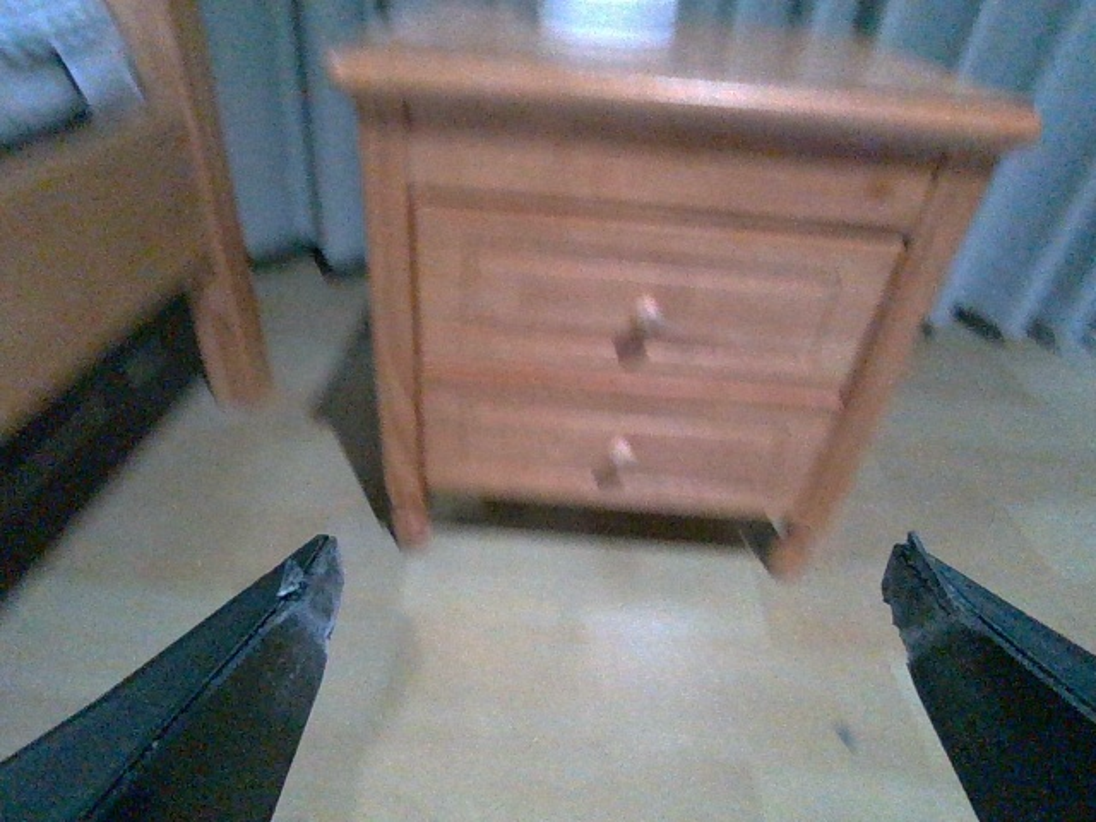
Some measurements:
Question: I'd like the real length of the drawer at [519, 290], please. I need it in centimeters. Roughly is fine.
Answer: The length of the drawer at [519, 290] is about 37 cm.

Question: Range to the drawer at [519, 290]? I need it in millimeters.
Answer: From the lens, the drawer at [519, 290] is about 549 mm away.

